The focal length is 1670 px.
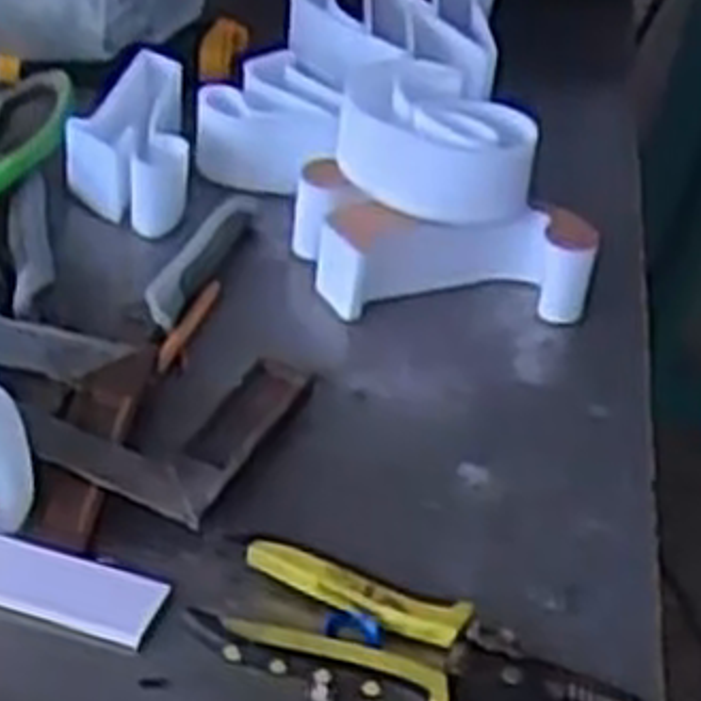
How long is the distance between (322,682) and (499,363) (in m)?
0.226

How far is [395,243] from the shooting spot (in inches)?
31.15

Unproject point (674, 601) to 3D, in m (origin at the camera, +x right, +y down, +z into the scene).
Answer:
(0.307, 0.239, 1.603)

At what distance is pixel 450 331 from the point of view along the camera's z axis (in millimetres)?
802

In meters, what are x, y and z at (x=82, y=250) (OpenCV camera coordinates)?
(-0.130, -0.049, 0.811)

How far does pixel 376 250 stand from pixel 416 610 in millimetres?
213

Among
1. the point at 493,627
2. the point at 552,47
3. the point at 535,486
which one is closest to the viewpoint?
the point at 493,627

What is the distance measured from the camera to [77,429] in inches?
27.03

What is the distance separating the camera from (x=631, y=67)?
1104mm

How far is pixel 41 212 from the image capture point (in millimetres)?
803

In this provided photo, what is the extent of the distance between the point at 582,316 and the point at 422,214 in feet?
0.299

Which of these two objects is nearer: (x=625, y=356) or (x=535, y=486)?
(x=535, y=486)

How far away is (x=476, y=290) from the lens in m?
0.806

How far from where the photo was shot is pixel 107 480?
66.9 centimetres

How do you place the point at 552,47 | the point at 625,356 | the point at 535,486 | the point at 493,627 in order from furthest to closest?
the point at 552,47 → the point at 625,356 → the point at 535,486 → the point at 493,627

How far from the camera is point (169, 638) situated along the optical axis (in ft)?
2.085

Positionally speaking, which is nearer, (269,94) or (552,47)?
(269,94)

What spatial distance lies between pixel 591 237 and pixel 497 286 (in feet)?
0.163

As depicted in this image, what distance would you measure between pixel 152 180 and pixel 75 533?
8.02 inches

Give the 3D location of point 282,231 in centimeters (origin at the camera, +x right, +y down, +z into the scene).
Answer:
(-3.4, -5.9, 84.2)

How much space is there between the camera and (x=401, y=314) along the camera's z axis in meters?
0.803

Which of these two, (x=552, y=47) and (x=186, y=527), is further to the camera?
(x=552, y=47)

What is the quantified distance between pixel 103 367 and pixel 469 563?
0.182 metres
